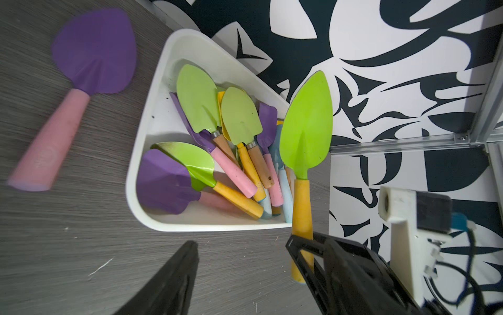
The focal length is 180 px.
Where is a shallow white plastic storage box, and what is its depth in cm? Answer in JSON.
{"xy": [189, 47], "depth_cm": 25.1}
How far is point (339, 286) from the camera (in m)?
0.079
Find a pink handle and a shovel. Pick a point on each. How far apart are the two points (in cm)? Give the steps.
Pink handle: pixel (233, 171), depth ≈ 29.0 cm
Shovel: pixel (306, 132), depth ≈ 19.7 cm
Offset across the image ≈ 10.7 cm
Depth offset = 29.0 - 19.7 = 9.3 cm
Total distance = √(offset across the image² + depth offset²) = √(10.7² + 9.3²) = 14.2 cm
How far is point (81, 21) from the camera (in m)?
0.205
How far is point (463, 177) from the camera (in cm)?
52.6
